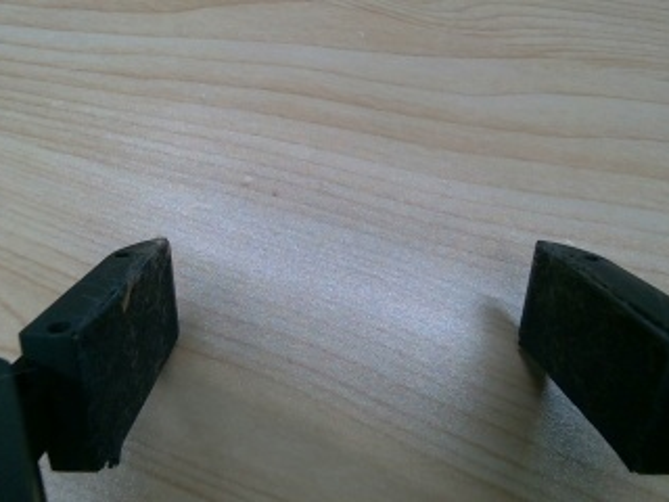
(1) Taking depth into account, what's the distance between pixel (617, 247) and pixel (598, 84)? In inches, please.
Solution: Around 2.3 in, point to point.
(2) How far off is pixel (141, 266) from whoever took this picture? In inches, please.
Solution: It's 2.9 in away.
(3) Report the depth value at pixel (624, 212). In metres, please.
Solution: I'd say 0.121 m.
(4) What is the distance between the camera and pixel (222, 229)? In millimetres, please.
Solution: Looks like 112 mm.
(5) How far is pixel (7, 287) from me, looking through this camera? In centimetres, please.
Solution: About 10.2 cm.
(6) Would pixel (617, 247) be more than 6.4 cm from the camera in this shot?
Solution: Yes.
